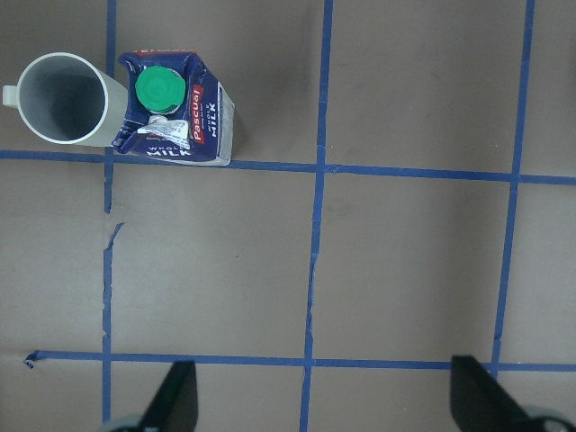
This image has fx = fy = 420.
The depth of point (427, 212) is 20.1 inches.
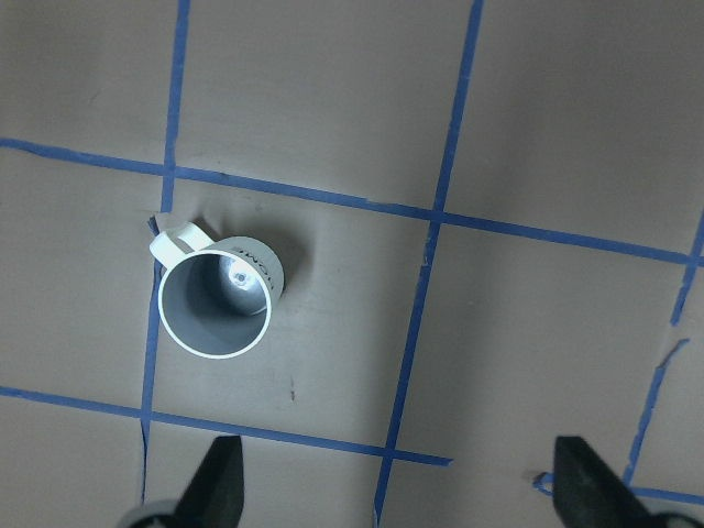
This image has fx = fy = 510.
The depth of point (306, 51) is 16.6 inches.
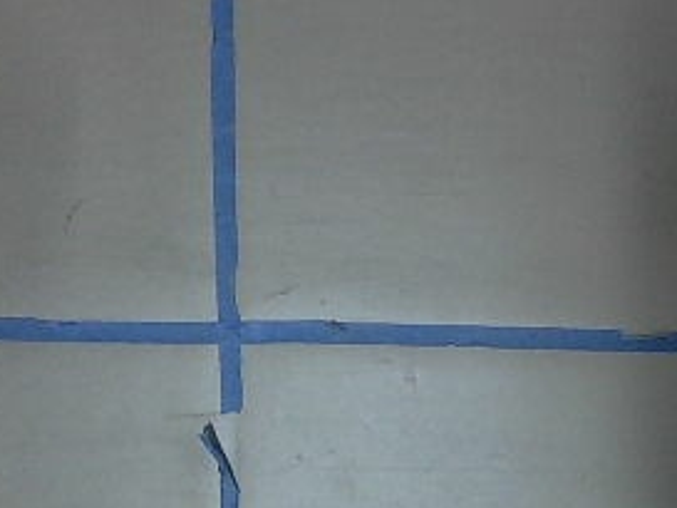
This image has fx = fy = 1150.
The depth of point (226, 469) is 21.0 inches.
